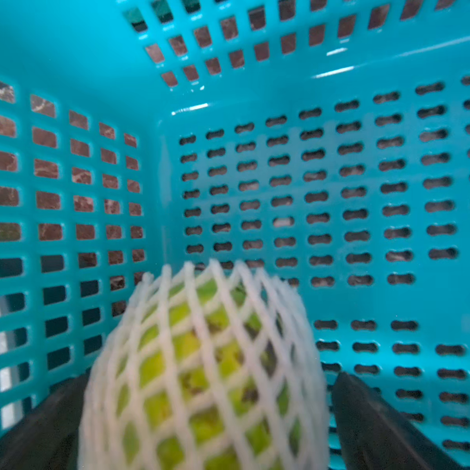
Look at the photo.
The blue basket @ <445, 183> is located 121 millimeters from the end effector's fingertips.
